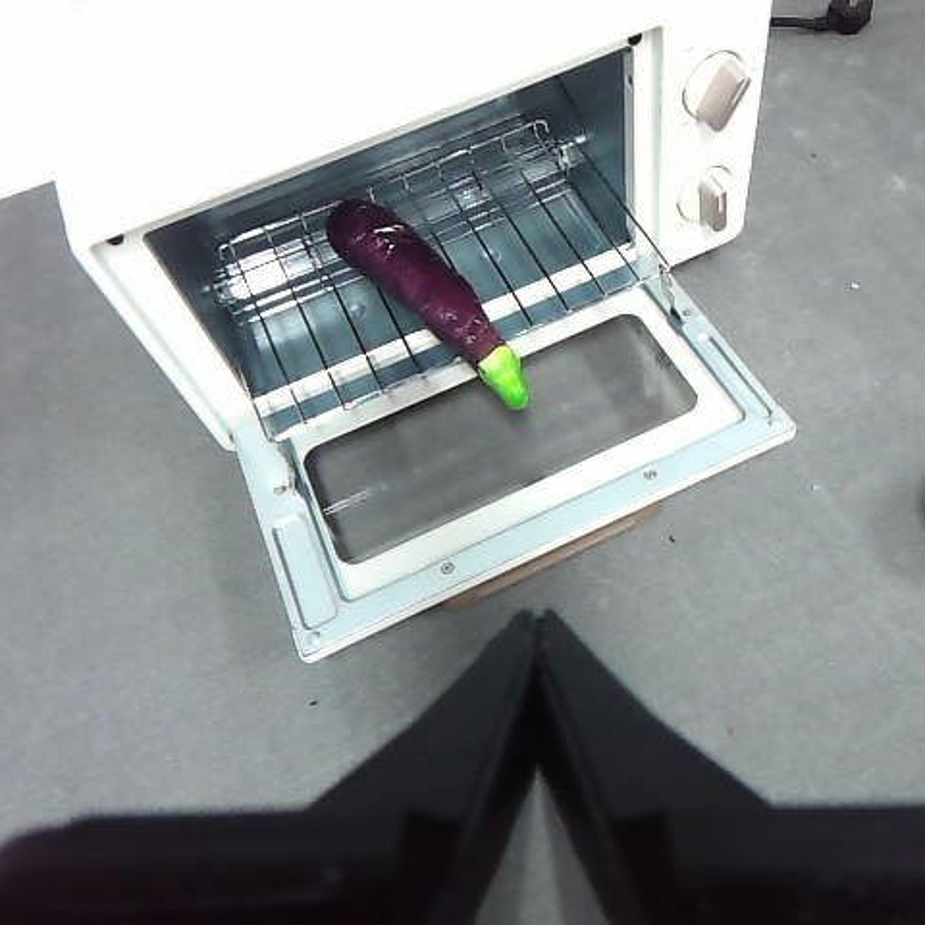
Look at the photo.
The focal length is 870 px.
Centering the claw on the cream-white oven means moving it 8.1 cm left and 8.9 cm up.
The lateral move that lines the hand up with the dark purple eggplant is 6.4 cm left.
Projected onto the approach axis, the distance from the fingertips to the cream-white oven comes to 34.8 cm.
